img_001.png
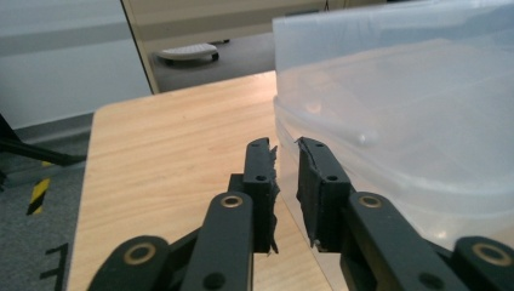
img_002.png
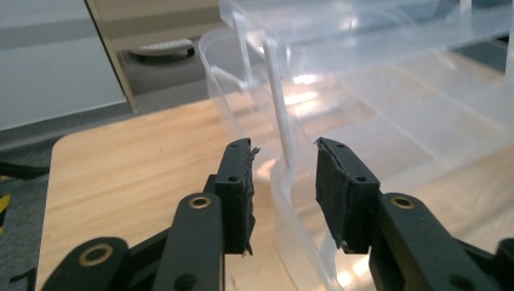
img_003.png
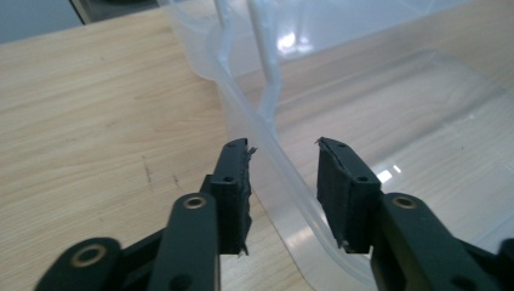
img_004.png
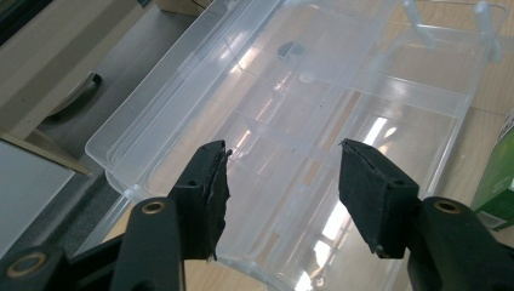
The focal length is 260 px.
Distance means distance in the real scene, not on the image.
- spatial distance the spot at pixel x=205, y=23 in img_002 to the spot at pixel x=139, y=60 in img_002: 0.74m
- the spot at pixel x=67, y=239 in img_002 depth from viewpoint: 0.28m
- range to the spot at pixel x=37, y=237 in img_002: 0.89m
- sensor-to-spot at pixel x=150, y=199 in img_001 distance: 0.31m
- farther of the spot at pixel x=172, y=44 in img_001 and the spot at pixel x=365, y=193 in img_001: the spot at pixel x=172, y=44 in img_001
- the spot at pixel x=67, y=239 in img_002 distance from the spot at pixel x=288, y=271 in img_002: 0.24m
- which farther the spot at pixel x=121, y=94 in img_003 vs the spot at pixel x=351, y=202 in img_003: the spot at pixel x=121, y=94 in img_003
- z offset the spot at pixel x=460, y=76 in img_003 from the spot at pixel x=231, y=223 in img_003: 0.23m
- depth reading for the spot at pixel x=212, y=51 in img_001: 1.90m
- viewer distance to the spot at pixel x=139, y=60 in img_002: 1.81m
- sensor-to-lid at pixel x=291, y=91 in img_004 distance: 0.43m
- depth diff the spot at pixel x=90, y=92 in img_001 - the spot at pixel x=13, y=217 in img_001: 0.33m
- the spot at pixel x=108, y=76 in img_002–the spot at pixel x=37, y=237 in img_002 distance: 0.73m
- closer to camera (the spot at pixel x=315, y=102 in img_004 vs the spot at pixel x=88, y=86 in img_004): the spot at pixel x=315, y=102 in img_004
